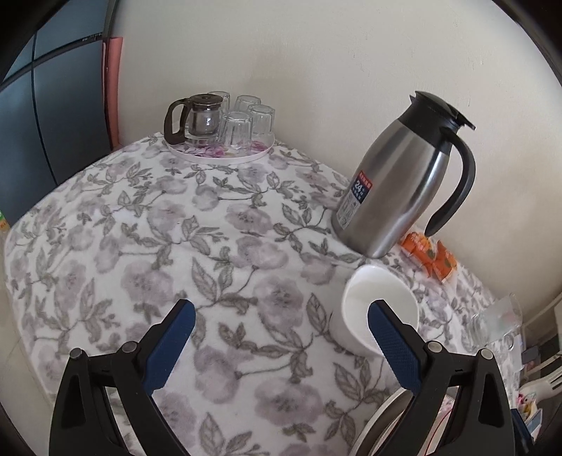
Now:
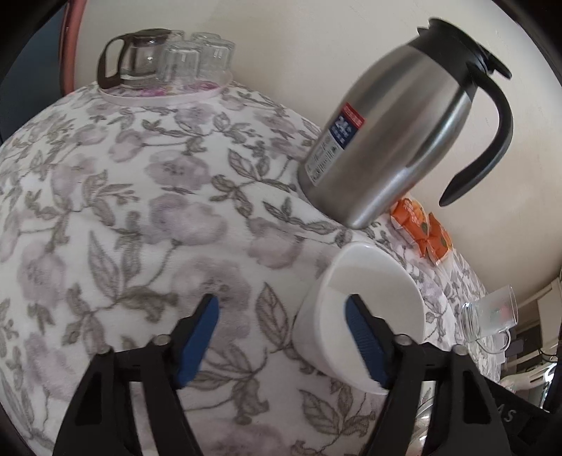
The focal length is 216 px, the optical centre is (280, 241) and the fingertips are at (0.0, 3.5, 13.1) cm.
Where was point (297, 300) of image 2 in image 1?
[332, 304]
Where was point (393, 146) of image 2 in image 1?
[393, 199]
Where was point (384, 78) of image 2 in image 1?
[384, 150]
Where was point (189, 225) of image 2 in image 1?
[264, 256]
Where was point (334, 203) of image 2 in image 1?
[357, 241]
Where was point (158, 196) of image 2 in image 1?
[240, 237]
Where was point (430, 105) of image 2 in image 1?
[417, 165]
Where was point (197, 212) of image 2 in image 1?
[268, 249]
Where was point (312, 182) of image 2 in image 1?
[341, 227]
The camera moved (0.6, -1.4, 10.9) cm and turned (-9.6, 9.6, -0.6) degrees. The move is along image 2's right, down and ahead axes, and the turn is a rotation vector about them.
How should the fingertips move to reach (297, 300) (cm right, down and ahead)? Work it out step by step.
Match in image 1: (332, 304)
Lens distortion: too large to triangulate
Depth ≈ 18.4 cm
Right of the camera ≈ 1.5 cm
Down from the camera ≈ 5.2 cm
From the fingertips = (right, down, depth) − fingertips = (1.5, 5.2, 18.4) − (0.0, 3.5, 13.1) = (1.5, 1.7, 5.3) cm
If I closed now, would that point be between the fingertips? no
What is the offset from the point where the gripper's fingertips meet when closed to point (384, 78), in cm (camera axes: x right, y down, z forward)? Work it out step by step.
Match in image 1: (384, 150)
Lens distortion: too large to triangulate
Depth ≈ 13.5 cm
Right of the camera ≈ 9.3 cm
Down from the camera ≈ -14.7 cm
From the fingertips = (right, down, depth) − fingertips = (9.3, -14.7, 13.5) − (0.0, 3.5, 13.1) = (9.3, -18.2, 0.4) cm
If I closed now, would that point be between the fingertips? no
